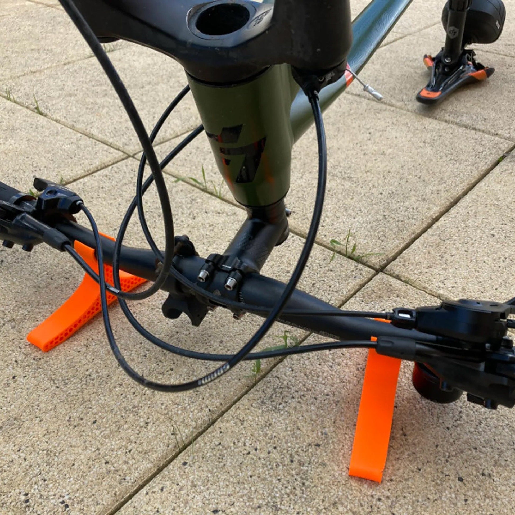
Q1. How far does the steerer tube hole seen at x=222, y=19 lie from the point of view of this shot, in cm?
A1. 54.9

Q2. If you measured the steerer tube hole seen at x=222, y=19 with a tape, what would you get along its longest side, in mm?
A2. 35

